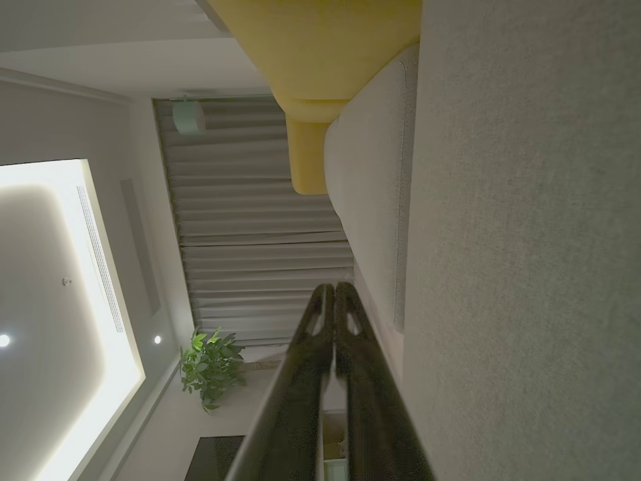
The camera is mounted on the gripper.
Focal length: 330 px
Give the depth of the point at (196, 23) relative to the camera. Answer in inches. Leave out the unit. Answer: 63.8
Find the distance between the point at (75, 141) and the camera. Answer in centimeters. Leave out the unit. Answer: 273.1
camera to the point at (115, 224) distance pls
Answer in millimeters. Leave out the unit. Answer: 3229
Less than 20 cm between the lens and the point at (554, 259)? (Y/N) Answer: Y
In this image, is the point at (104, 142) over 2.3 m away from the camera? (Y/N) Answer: Y
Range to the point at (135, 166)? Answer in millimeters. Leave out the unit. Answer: 3600
